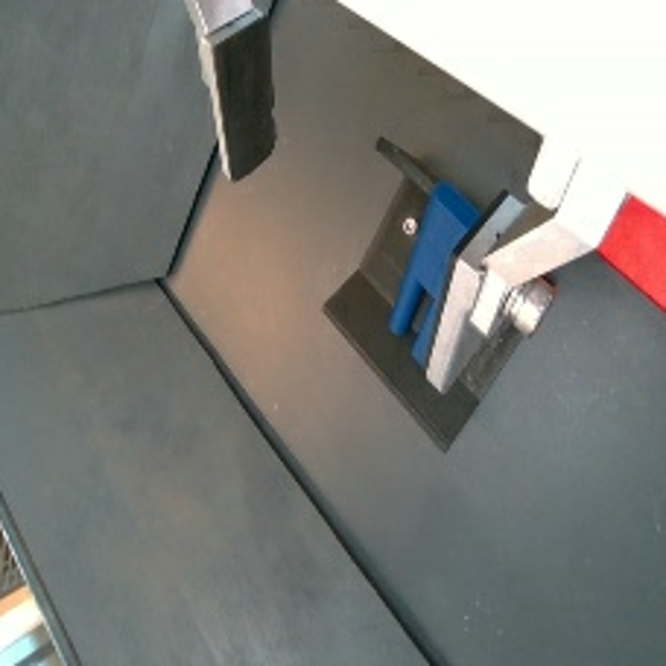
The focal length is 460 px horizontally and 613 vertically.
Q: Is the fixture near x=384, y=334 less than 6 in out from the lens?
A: no
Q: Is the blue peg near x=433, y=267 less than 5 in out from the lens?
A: no
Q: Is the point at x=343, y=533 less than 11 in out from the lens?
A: no
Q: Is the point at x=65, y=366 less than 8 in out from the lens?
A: no
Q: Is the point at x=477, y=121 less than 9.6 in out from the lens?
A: no
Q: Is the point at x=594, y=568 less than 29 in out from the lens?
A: yes
